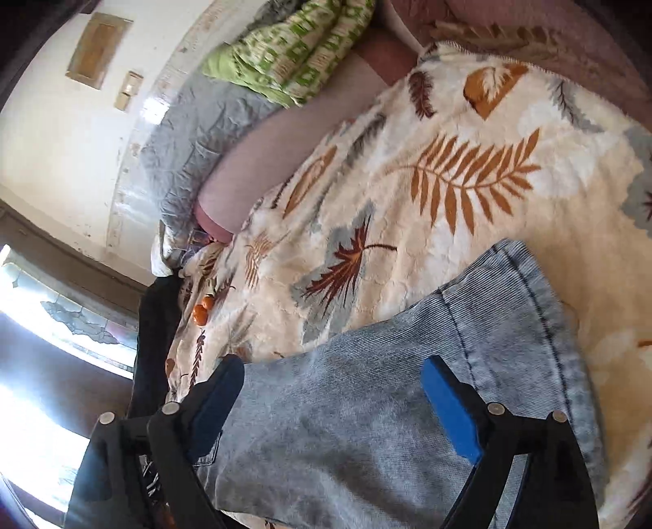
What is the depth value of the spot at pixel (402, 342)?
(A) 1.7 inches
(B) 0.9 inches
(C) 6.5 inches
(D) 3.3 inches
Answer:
(C) 6.5 inches
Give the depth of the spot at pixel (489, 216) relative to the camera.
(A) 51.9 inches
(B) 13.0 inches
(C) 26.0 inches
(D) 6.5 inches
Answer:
(D) 6.5 inches
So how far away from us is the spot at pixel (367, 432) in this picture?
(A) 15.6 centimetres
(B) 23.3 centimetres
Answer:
(A) 15.6 centimetres
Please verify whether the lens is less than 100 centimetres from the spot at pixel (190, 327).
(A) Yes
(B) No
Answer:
(A) Yes
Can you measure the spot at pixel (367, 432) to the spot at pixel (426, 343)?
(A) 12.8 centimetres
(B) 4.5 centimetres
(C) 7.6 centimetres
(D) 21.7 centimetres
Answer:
(C) 7.6 centimetres
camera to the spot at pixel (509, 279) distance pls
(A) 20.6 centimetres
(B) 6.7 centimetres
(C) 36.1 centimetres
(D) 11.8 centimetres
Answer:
(D) 11.8 centimetres
